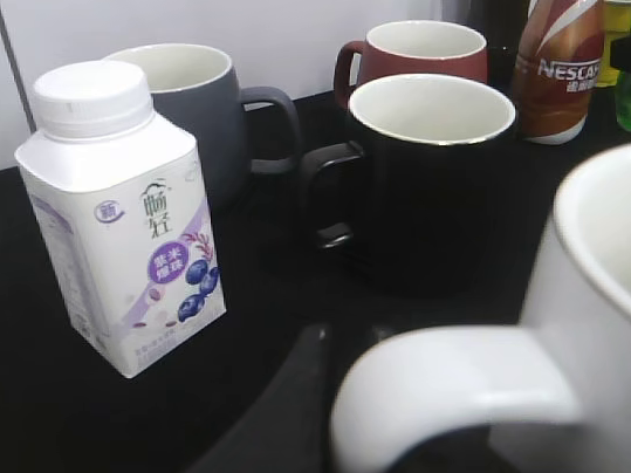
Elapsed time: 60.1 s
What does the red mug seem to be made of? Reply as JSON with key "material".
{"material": "ceramic"}
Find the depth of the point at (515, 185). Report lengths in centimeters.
About 36 centimetres
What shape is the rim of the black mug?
Round, seen as an oval
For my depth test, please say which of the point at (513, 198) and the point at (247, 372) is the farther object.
The point at (513, 198)
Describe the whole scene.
Several mugs in different colours stand on a black surface, along with a white carton-shaped bottle with purple designs. A brown Nescafé bottle and other colourful items are at the back right, and a pale wall or panel is behind them. A white mug is very close to the camera and blurry.
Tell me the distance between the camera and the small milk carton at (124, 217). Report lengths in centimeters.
About 21 centimetres
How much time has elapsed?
60.1 s
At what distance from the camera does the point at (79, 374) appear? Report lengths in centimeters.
About 25 centimetres
